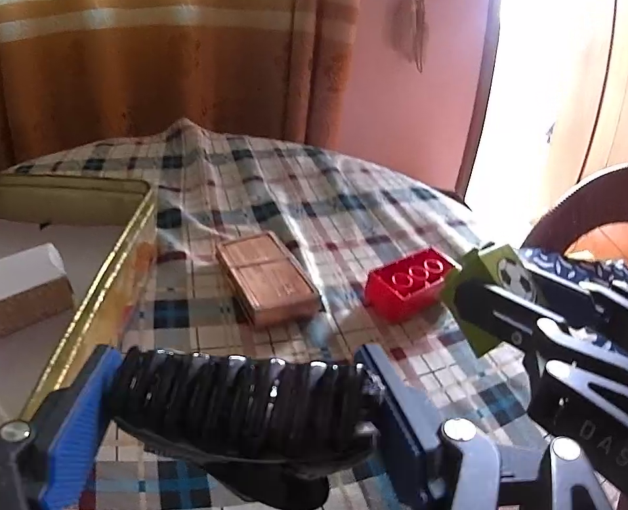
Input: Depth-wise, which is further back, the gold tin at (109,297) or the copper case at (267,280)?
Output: the copper case
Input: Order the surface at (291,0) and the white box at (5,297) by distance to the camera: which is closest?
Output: the white box at (5,297)
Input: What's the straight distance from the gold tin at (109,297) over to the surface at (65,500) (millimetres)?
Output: 129mm
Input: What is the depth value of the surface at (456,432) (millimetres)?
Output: 77mm
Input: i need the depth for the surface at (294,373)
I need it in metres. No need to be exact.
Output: 0.10m
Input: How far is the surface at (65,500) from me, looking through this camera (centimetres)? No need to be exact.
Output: 6cm
